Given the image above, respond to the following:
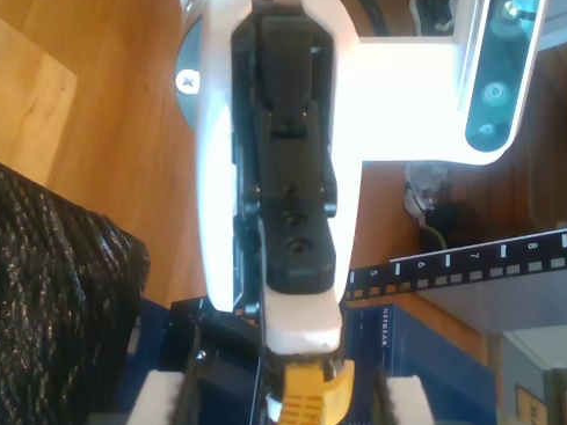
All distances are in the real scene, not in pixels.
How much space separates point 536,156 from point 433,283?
12.097ft

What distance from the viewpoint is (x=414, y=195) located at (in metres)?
3.874

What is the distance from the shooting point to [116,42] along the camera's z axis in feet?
6.036

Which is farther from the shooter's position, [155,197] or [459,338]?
[155,197]

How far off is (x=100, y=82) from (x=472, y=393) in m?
1.373

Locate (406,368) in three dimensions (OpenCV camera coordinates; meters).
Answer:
(0.098, 0.125, 0.560)

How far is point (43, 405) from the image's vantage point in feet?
1.782

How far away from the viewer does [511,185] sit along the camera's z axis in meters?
3.663

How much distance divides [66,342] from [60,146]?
0.781ft

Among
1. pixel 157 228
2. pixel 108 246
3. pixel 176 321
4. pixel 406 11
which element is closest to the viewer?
pixel 108 246

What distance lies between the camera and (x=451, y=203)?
3.604 m

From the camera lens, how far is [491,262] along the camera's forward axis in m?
0.533

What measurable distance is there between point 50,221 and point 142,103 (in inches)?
53.03

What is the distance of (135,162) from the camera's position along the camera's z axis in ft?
5.960

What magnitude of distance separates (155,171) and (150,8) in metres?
0.463

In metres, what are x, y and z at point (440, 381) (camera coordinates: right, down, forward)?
(0.134, 0.145, 0.602)

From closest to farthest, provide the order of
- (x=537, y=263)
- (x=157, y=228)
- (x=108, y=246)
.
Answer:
(x=537, y=263) < (x=108, y=246) < (x=157, y=228)

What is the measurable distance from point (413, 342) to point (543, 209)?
3622mm

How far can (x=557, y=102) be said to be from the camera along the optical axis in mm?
4445

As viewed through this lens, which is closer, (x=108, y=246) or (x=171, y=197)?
(x=108, y=246)

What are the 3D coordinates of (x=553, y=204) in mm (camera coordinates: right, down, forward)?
(1558, -46, 4090)

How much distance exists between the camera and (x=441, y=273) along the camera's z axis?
0.559m

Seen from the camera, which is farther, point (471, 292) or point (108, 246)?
point (108, 246)
